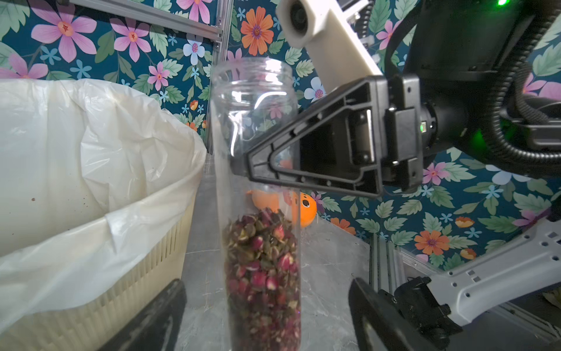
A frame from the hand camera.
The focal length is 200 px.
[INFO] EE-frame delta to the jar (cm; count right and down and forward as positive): [-0.9, -7.5, +4.6]
